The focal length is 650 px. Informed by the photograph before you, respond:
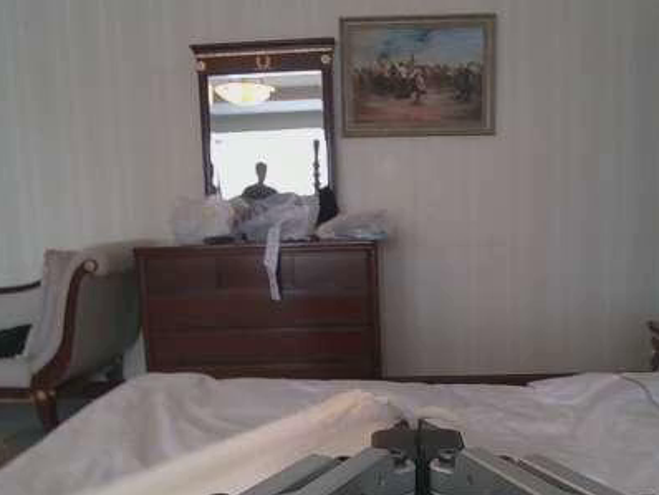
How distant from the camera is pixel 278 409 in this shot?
4.612 feet

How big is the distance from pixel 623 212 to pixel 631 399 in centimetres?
240.7

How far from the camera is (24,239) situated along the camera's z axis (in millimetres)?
3805

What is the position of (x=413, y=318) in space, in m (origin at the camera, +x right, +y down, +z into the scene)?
(0.467, 0.396, 3.551)

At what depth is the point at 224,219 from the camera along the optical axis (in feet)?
10.902

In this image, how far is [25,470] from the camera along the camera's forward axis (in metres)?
1.138

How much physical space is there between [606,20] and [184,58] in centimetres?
222.7

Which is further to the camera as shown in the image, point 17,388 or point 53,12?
point 53,12

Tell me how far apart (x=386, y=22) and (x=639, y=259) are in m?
1.840

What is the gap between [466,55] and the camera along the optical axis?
3403 millimetres

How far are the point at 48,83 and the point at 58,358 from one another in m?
1.600

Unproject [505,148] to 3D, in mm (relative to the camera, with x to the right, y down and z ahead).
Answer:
(941, -526, 3423)

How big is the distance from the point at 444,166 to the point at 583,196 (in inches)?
29.85

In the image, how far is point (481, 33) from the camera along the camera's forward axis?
11.109 ft

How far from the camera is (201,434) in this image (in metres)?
1.272

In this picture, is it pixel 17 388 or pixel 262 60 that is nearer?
pixel 17 388

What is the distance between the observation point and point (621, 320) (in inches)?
133.84

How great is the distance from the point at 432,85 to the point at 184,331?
1792mm

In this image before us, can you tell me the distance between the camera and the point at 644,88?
3305mm

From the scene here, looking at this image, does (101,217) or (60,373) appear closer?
(60,373)

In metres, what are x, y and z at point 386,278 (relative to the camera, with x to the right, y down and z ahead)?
(0.319, 0.176, 3.554)
